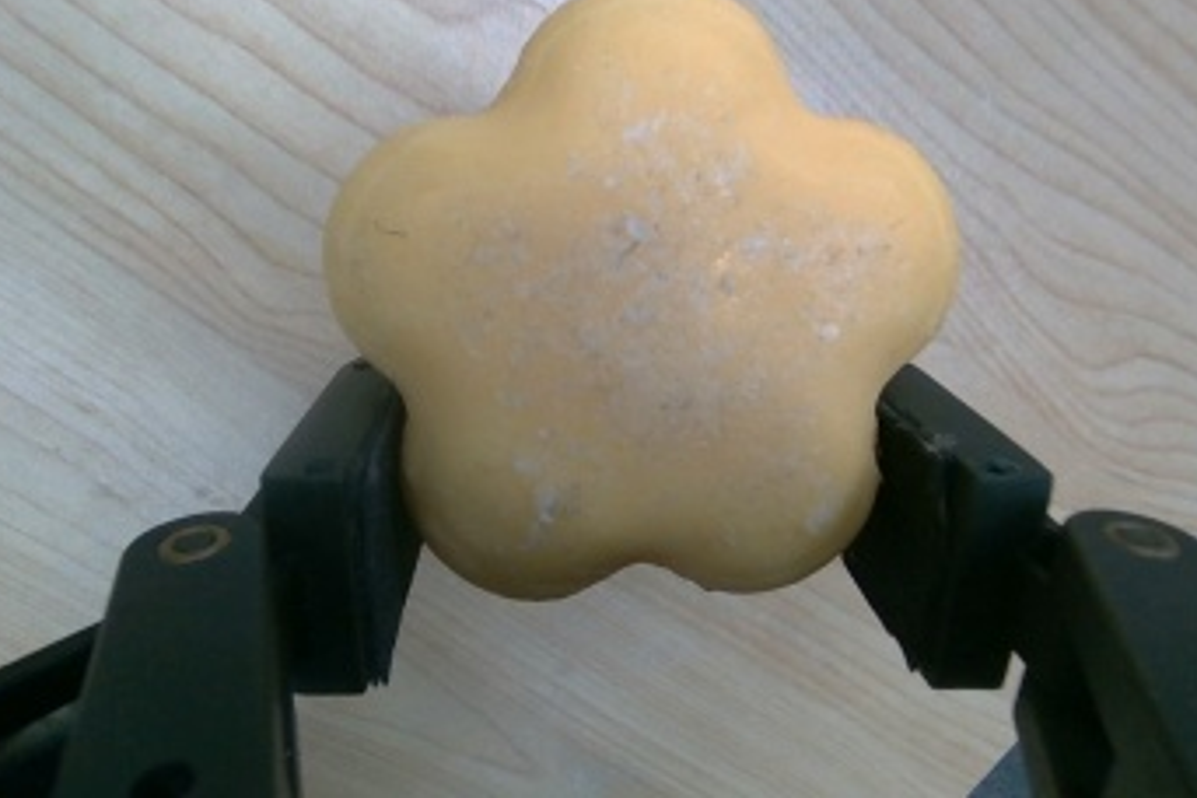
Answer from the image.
Question: Compared to 4.2 centimetres, is the flower-shaped yellow soap near (645, 292) wider?
Answer: Yes

Question: Compare the depth of the tabletop near (54, 222) and the flower-shaped yellow soap near (645, 292); which is closer to the camera?
Answer: The flower-shaped yellow soap

